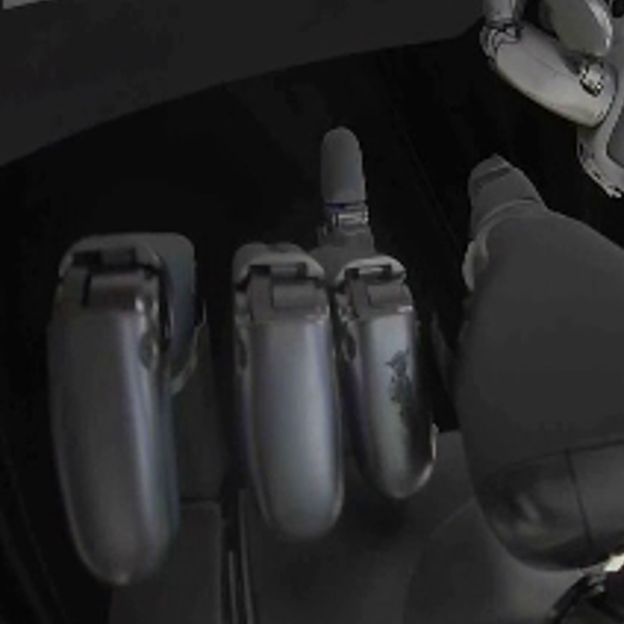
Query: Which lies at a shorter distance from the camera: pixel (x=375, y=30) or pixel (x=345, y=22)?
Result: Pixel (x=345, y=22).
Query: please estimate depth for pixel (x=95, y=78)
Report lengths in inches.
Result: ~10 inches.
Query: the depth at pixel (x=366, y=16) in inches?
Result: ~16 inches.
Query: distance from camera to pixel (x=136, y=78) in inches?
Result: ~11 inches.
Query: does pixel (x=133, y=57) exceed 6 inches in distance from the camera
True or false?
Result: True.
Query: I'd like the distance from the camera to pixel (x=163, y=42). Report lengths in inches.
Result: ~10 inches.
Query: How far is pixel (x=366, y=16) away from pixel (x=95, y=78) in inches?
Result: ~12 inches.
